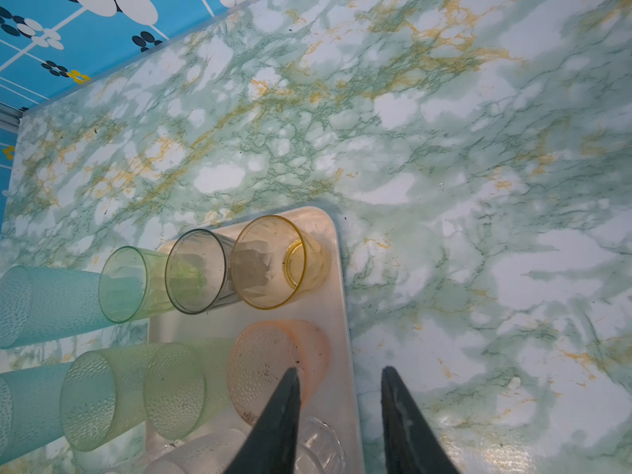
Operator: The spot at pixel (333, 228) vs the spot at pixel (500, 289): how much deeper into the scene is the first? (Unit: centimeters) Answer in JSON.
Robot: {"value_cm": 5.7}
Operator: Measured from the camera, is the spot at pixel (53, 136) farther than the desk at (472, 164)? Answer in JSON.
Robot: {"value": true}
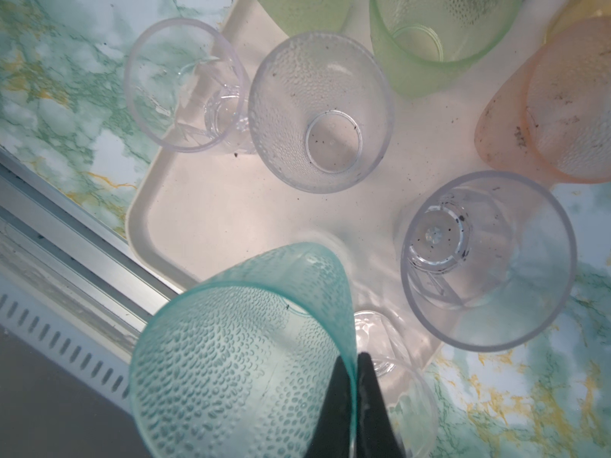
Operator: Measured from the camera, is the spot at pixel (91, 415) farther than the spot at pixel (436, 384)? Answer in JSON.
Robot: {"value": true}
